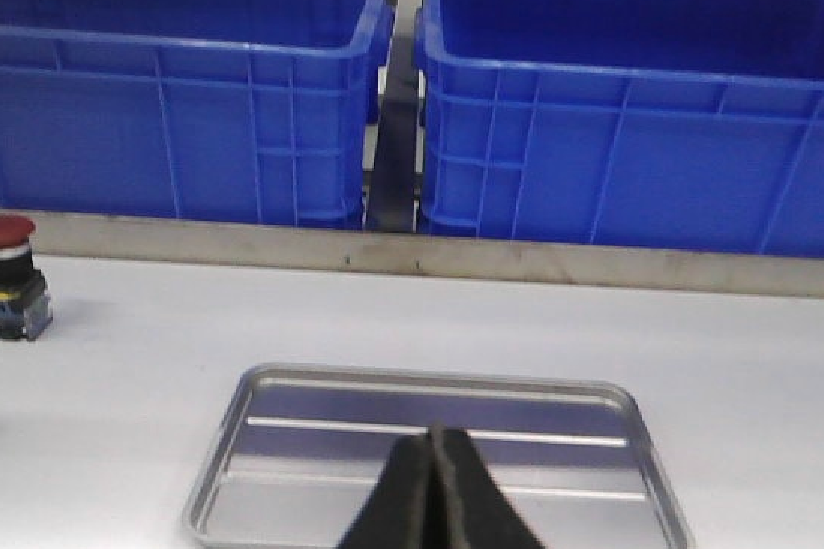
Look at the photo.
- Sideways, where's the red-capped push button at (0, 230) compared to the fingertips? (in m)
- Should be 0.261 m to the left.
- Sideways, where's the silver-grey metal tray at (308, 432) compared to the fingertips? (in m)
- Should be 0.066 m to the left.
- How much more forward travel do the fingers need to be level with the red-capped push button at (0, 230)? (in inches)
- 13.3 in.
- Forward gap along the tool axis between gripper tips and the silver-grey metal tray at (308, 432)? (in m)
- 0.259 m more.
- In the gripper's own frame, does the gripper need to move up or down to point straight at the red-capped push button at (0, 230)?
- It's down.
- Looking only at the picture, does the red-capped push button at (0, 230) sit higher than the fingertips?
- Yes.
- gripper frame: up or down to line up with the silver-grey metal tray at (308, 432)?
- The gripper should go down.
